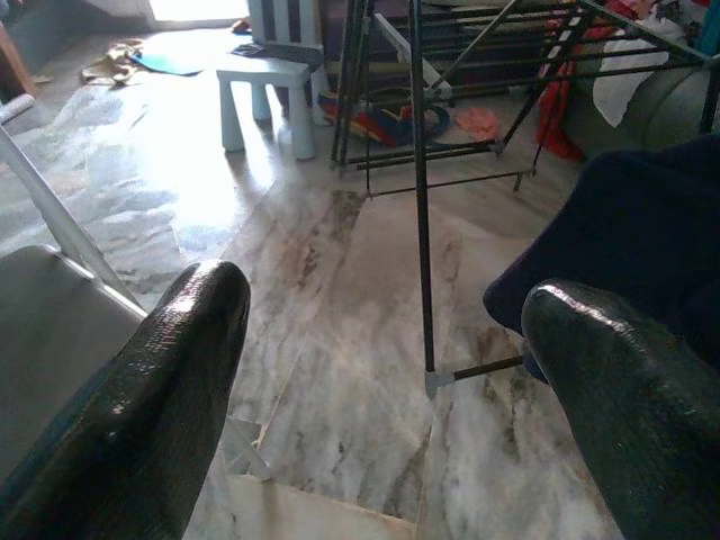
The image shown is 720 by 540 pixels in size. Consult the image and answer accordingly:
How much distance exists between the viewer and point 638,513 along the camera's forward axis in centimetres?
6.6

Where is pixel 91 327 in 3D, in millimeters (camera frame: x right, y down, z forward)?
(-318, 71, 528)

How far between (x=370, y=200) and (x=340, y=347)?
0.50 m

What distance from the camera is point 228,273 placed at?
9.1 centimetres

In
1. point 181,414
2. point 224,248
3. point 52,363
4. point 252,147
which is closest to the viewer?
point 181,414

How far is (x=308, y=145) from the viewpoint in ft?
4.75

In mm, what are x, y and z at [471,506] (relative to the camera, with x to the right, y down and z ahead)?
(178, 399, 757)

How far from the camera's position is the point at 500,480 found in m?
0.79

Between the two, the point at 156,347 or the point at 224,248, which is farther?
the point at 224,248

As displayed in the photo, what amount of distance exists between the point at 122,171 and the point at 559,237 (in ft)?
4.72

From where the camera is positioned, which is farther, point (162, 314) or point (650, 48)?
point (650, 48)

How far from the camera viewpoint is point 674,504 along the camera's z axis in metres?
0.06

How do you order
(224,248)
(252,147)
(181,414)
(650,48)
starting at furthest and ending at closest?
(252,147) → (224,248) → (650,48) → (181,414)

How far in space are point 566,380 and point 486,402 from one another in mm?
864

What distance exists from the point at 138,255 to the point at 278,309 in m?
0.42

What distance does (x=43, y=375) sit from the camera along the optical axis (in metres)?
0.48

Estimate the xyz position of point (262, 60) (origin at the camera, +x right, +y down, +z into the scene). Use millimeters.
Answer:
(-309, -625, 1374)

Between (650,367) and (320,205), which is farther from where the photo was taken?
(320,205)

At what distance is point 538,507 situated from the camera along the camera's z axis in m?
0.76

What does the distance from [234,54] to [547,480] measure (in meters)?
1.40

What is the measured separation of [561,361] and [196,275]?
0.07 meters

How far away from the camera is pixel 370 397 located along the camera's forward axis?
894 mm

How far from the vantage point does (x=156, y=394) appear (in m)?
0.06
